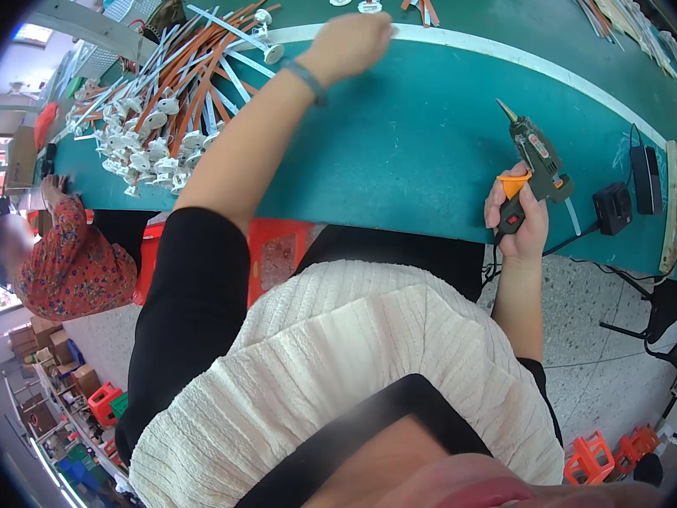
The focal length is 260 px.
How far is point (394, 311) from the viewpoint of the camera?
222 mm

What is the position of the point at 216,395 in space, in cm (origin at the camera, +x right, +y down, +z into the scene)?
(-7.2, 8.2, 12.4)

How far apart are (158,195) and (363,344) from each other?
0.48m

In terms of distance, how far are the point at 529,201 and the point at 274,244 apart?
1.06 metres

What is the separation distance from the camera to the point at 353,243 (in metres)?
0.53

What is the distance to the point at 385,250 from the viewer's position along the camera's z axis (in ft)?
1.70

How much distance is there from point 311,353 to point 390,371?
0.07 meters

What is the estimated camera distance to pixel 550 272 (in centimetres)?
89.9

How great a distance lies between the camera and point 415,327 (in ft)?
0.71

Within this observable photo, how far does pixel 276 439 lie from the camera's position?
0.12m

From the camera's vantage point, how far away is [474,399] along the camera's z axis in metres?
0.17

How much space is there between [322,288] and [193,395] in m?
0.13

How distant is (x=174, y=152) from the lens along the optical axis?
29.7 cm

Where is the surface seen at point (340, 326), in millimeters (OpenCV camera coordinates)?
(1, 54, 189)

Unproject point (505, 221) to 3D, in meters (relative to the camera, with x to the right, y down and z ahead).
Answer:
(0.196, -0.039, 0.259)

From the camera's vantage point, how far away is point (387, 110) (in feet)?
1.04

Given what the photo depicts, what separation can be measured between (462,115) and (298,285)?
0.31m

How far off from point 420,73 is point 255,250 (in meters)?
0.60
